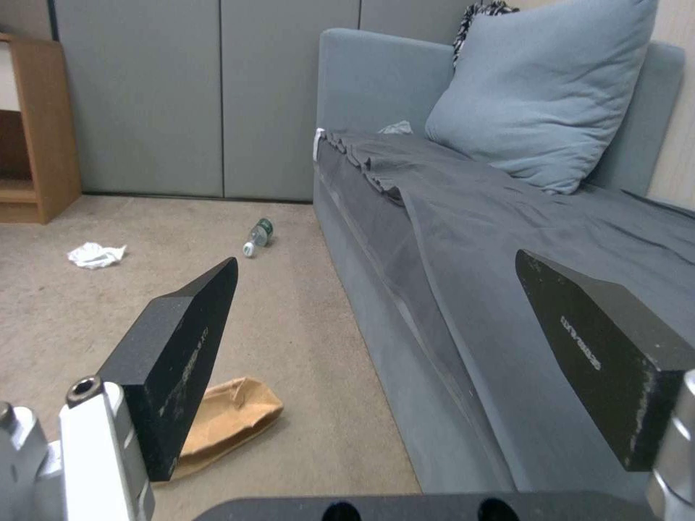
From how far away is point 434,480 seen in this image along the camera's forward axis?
516mm

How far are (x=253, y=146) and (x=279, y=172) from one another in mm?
129

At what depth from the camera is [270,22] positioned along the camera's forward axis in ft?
4.278

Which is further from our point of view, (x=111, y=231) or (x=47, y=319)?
(x=111, y=231)

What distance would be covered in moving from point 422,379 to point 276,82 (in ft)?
3.718

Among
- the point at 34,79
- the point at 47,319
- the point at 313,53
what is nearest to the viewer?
the point at 47,319

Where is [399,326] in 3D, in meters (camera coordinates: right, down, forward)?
(0.086, 0.083, 0.601)

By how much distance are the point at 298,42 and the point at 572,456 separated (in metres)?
1.354

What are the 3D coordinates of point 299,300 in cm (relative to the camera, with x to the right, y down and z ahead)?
(-12.6, 7.5, 90.3)

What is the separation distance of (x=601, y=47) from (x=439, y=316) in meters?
0.744

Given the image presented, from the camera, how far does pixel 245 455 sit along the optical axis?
21.23 inches

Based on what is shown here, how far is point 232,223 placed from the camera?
1.262m

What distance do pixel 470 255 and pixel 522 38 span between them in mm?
860

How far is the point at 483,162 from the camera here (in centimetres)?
93.8

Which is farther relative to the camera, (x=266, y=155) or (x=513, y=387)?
(x=266, y=155)

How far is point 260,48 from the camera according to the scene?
1321 mm

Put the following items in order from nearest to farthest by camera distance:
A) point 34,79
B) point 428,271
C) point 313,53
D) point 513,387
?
point 513,387
point 428,271
point 34,79
point 313,53

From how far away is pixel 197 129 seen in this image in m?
1.355

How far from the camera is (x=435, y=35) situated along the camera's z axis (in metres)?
1.483

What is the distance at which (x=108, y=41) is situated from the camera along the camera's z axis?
1.206 meters

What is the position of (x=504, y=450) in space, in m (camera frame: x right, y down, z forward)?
(0.147, 0.135, 0.334)

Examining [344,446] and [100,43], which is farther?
[100,43]

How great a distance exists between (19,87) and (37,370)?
2.425 ft
